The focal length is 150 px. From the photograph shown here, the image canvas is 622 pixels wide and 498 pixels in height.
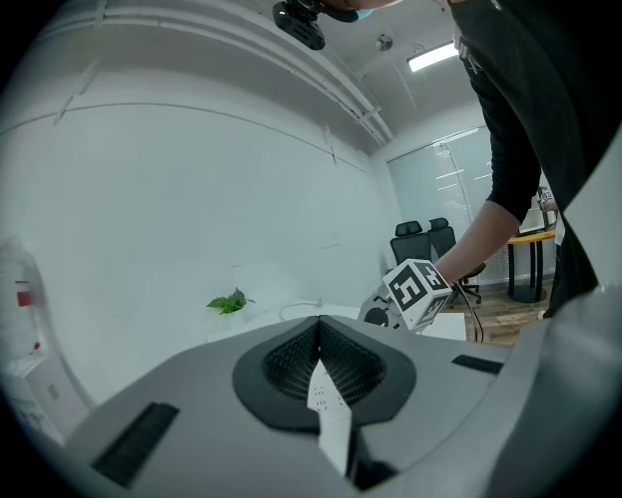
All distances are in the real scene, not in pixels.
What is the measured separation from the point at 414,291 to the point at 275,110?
190.1cm

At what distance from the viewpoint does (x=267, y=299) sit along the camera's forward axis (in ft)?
3.054

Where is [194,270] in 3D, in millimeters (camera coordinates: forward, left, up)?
(673, 608, -116)

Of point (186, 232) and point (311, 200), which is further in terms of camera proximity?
point (311, 200)

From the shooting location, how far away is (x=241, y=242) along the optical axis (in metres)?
0.877

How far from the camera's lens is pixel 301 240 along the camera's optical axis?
1.204 m

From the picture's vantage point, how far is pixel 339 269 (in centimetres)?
149.3

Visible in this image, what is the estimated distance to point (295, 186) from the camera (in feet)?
4.100

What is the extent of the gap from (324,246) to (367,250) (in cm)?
87.2

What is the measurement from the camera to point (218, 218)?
0.797 meters

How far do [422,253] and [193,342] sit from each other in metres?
2.478

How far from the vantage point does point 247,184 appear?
0.947 m

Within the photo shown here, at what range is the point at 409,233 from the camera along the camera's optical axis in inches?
75.60

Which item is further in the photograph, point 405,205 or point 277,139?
point 405,205

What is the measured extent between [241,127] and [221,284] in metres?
1.185

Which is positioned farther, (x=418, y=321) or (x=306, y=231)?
(x=306, y=231)

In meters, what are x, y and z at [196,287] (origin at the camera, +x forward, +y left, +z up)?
(0.666, 0.595, -0.203)

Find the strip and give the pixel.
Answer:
(323, 393)
